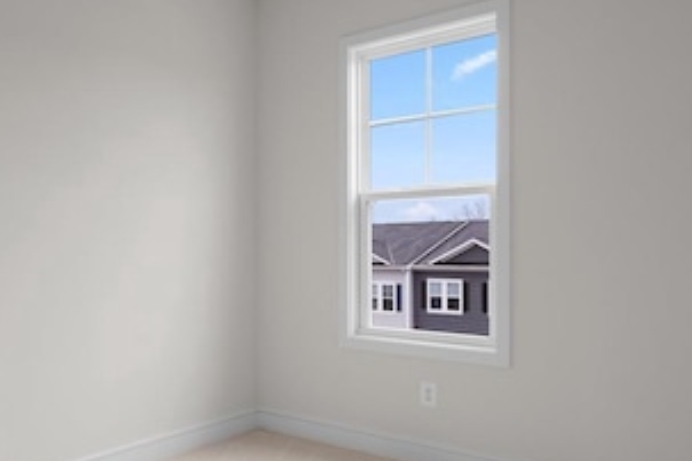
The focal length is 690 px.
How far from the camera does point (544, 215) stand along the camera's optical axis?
332 centimetres

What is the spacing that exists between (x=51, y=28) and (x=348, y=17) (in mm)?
1635

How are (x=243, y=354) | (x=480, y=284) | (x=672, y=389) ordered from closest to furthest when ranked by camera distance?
1. (x=672, y=389)
2. (x=480, y=284)
3. (x=243, y=354)

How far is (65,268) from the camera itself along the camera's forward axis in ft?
10.2

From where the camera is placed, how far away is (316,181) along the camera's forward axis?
4.06 m

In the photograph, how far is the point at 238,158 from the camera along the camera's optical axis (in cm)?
419

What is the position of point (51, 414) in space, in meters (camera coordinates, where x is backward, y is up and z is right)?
(-3.03, -0.85, -1.37)

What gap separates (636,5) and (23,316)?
297 centimetres

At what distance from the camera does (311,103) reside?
409 centimetres

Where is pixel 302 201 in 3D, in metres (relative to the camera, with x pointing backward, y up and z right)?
(-4.12, 0.17, -0.28)

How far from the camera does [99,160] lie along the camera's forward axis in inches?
130

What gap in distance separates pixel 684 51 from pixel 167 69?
8.01 feet

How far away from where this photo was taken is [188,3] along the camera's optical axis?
3.85 meters

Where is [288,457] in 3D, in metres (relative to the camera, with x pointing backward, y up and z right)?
(-3.68, -1.23, -0.32)

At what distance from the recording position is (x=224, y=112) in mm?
4099

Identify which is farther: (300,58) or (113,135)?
(300,58)

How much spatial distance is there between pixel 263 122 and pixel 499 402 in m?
2.15

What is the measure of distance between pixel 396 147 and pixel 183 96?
4.00ft

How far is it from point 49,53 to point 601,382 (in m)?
2.89

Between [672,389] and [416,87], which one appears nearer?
[672,389]

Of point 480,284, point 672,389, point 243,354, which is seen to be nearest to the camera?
point 672,389

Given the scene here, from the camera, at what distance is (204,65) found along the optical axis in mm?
3953

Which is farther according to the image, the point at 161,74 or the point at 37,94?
the point at 161,74
